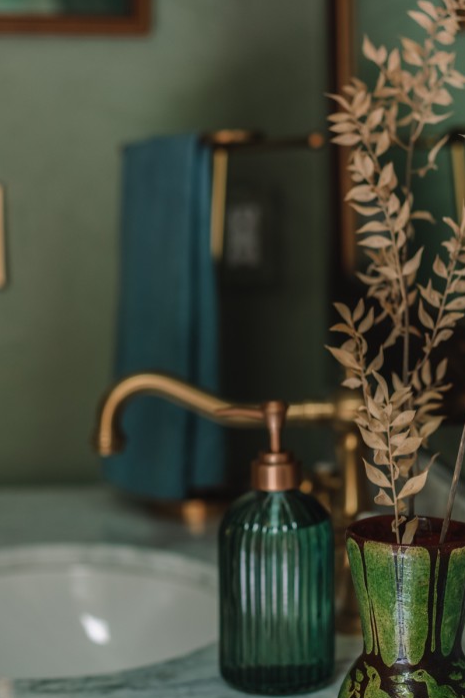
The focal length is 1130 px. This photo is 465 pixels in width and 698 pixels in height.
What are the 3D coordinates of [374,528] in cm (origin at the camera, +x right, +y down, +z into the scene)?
(9, 12, 74)

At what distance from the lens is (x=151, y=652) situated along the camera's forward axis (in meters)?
1.13

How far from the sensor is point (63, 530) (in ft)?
4.19

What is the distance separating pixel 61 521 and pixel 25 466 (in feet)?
0.78

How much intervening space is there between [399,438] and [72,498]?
82cm

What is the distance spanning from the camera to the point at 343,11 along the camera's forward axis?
1347 mm

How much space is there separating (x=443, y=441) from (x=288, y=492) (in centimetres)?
25

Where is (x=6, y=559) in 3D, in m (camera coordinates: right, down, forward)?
(-0.24, 0.22, 1.20)

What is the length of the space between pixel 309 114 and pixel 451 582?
0.98 metres

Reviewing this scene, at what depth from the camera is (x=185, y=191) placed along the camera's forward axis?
1308mm

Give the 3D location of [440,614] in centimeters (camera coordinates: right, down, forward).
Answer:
(13, 16, 68)

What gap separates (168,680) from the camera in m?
0.87

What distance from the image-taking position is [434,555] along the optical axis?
666 mm

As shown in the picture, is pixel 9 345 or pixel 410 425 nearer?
pixel 410 425

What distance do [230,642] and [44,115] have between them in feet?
2.82

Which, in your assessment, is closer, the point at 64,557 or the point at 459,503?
the point at 459,503

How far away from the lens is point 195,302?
1328 millimetres

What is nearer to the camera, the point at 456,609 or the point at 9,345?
the point at 456,609

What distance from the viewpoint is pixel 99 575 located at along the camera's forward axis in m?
1.20

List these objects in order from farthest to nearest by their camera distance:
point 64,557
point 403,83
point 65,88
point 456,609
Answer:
point 65,88, point 64,557, point 403,83, point 456,609

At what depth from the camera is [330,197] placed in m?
1.40

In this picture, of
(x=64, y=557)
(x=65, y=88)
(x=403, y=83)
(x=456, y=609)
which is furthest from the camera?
(x=65, y=88)

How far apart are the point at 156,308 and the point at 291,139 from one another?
0.26 meters
